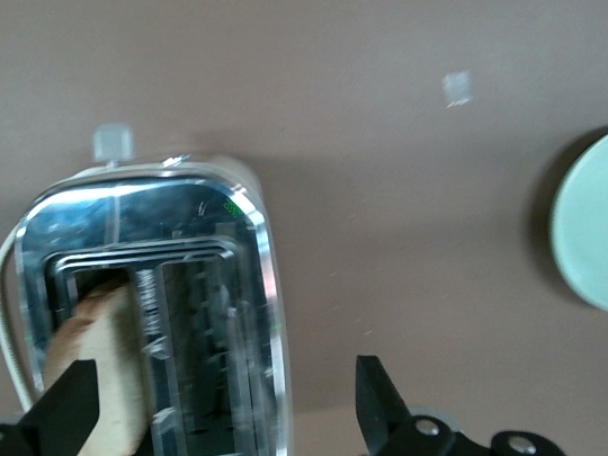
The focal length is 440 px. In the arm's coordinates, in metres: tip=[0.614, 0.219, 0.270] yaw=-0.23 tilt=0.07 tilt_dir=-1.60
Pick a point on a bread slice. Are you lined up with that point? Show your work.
Bread slice: at (101, 333)
Spot straight below the gripper: (237, 281)
Error right in the image: about -0.077 m
Error up in the image: about -0.024 m
Image right, in the arm's axes = (cos(yaw), sin(yaw)) = (cos(-0.23), sin(-0.23)) = (0.974, -0.228)
Image up, in the arm's axes = (-sin(yaw), cos(yaw)) = (0.228, 0.974)
Move = error right * image right + error up * image up = -0.077 * (0.974, -0.228) + (-0.024) * (0.228, 0.974) = (-0.080, -0.006) m
Goal = tip + move = (0.614, 0.219) + (-0.080, -0.006) = (0.534, 0.213) m
Length of the move = sqrt((-0.080)^2 + (-0.006)^2) = 0.080 m
Lined up (within 0.02 m)? 0.080 >= 0.02, so no
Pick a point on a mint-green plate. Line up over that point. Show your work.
Mint-green plate: at (582, 220)
Spot straight below the gripper: (237, 281)
Error right in the image: about 0.348 m
Error up in the image: about -0.006 m, ignoring height (the point only appears above the landing spot because of the viewpoint)
Image right, in the arm's axes = (cos(yaw), sin(yaw)) = (cos(-0.23), sin(-0.23)) = (0.974, -0.228)
Image up, in the arm's axes = (-sin(yaw), cos(yaw)) = (0.228, 0.974)
Move = error right * image right + error up * image up = 0.348 * (0.974, -0.228) + (-0.006) * (0.228, 0.974) = (0.338, -0.085) m
Goal = tip + move = (0.614, 0.219) + (0.338, -0.085) = (0.952, 0.134) m
Length of the move = sqrt(0.338^2 + (-0.085)^2) = 0.349 m
Lined up already (within 0.02 m)? 0.349 >= 0.02, so no
